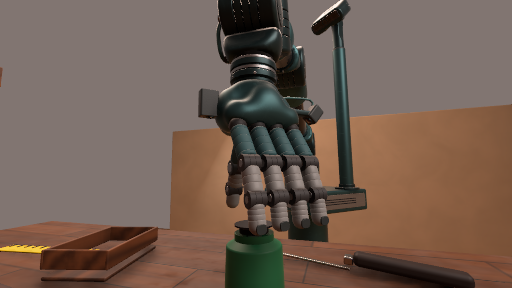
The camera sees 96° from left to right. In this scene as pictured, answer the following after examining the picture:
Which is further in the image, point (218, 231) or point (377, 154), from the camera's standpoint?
point (218, 231)

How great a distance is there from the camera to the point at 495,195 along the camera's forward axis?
6.654 feet

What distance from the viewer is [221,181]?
2.867 m

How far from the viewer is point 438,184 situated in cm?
216.7

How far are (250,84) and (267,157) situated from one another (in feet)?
0.309

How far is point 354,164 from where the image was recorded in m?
2.413

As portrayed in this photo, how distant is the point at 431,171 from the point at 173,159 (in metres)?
2.953

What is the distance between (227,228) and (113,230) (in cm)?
244.1

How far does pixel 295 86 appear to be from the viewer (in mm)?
648

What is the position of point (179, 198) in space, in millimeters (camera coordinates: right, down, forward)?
(-1009, 719, 3029)

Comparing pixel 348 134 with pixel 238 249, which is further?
pixel 348 134

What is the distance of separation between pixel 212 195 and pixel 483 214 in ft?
8.869

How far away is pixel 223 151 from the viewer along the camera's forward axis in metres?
2.905

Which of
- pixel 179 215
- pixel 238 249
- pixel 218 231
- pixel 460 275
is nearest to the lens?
pixel 238 249

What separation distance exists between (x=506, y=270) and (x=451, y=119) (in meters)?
2.403

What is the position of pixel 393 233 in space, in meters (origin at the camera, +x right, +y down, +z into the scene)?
(1.339, 0.872, 2.235)

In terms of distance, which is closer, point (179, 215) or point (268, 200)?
point (268, 200)

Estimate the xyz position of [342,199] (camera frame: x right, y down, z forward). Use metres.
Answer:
(0.314, 0.202, 0.834)

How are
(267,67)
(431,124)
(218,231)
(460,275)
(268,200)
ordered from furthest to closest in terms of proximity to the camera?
(218,231)
(431,124)
(460,275)
(267,67)
(268,200)

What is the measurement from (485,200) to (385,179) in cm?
80.2

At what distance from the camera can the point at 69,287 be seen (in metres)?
0.316

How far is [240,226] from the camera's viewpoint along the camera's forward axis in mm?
266

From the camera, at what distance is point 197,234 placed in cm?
58.0
